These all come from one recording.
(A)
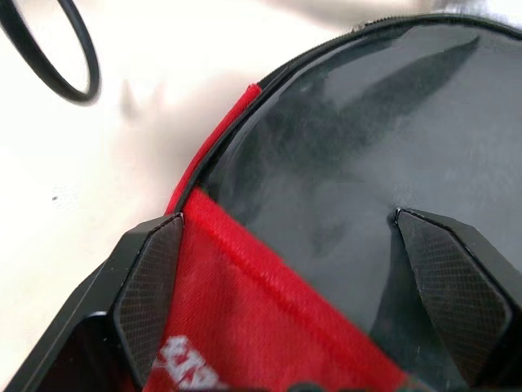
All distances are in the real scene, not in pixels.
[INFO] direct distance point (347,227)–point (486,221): 5 centimeters
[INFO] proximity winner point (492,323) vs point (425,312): point (492,323)
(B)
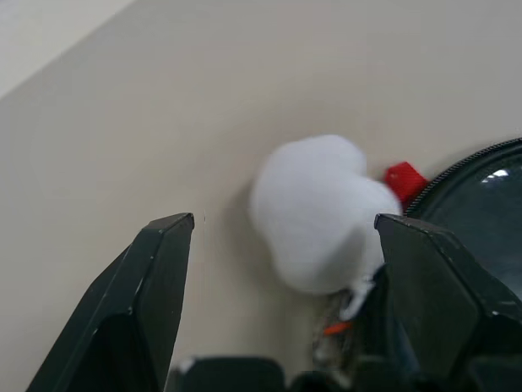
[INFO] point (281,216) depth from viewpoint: 12 centimeters
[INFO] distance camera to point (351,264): 11 centimeters
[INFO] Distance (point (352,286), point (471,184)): 7 centimeters
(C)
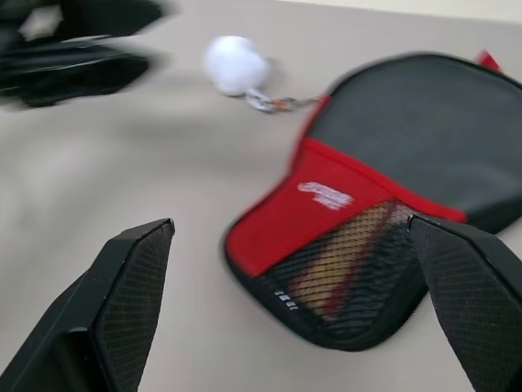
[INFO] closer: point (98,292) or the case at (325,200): point (98,292)
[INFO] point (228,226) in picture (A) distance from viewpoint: 10 centimeters
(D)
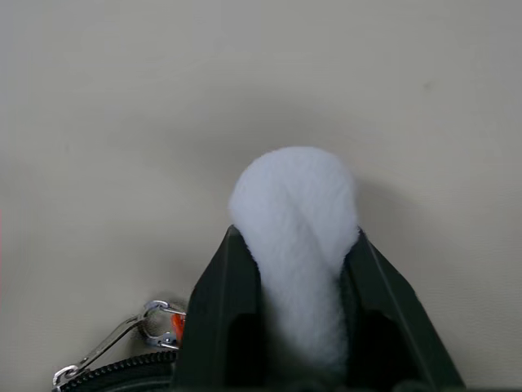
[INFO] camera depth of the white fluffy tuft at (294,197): 7 centimeters
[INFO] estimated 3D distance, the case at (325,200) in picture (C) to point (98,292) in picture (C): 22 centimeters
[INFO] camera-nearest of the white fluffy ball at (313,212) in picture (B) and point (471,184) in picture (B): the white fluffy ball at (313,212) in picture (B)
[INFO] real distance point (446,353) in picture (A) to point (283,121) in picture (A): 9 centimeters
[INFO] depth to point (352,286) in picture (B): 12 centimeters
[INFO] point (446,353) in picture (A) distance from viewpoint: 9 centimeters
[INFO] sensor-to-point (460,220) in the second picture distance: 13 centimeters
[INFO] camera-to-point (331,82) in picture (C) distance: 38 centimeters
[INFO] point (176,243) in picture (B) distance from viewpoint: 8 centimeters
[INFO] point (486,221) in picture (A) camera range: 11 centimeters
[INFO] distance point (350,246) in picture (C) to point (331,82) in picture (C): 20 centimeters
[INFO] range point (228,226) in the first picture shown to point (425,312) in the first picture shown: 6 centimeters
